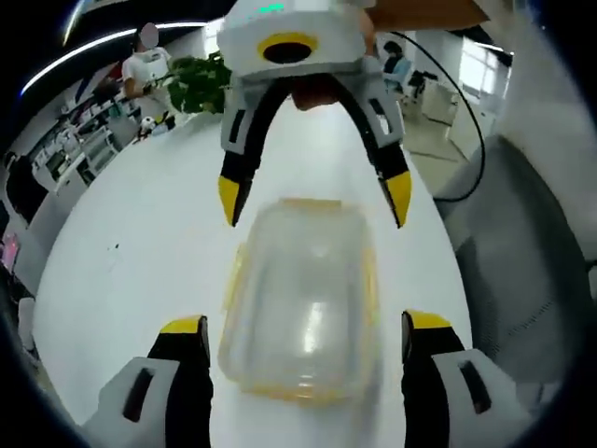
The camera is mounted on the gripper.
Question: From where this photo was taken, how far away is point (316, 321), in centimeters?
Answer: 19.1 centimeters from the camera.

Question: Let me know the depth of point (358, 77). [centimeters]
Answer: Somewhere near 10.3 centimeters.

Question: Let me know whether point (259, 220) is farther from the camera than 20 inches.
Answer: No.

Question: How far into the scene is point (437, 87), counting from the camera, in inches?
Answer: 82.4 inches, roughly.

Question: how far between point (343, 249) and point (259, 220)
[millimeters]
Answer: It's about 125 millimeters.

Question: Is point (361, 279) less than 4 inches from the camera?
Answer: No.

